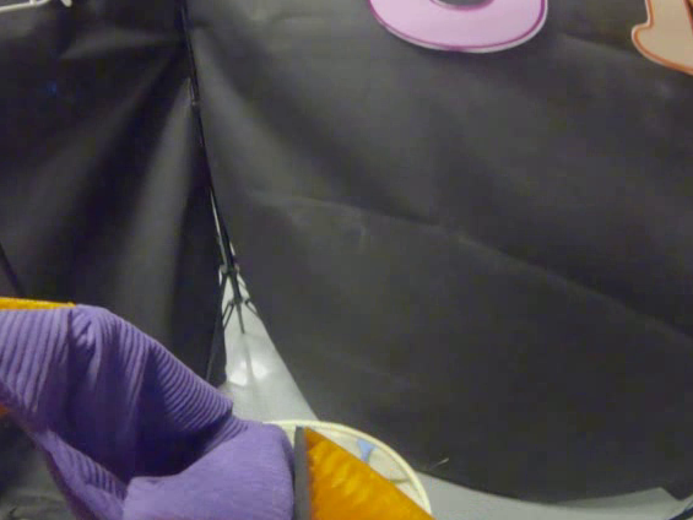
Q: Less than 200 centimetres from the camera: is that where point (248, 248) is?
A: yes
